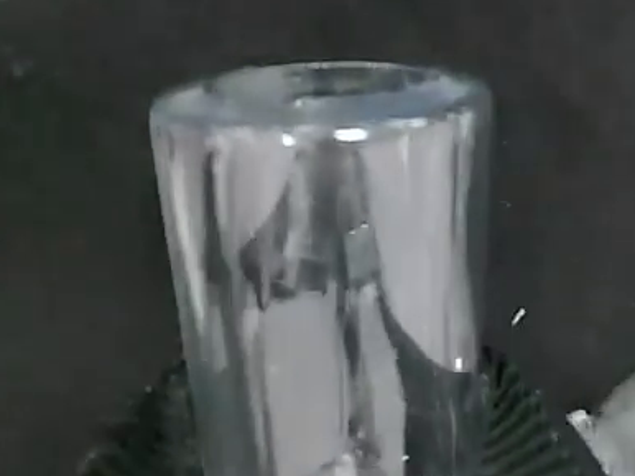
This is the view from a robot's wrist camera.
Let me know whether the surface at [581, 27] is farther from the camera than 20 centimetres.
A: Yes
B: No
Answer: B
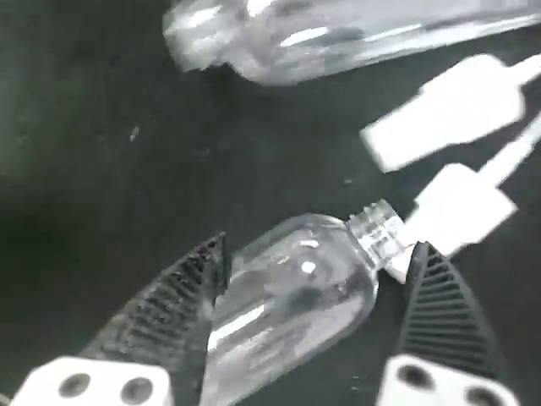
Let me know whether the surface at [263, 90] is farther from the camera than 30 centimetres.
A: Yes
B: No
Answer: B
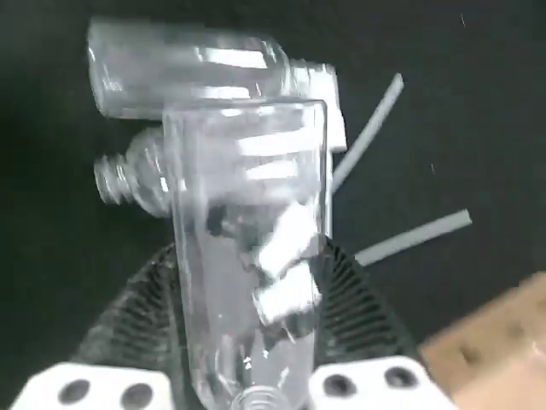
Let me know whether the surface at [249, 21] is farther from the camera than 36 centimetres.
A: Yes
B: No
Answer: B
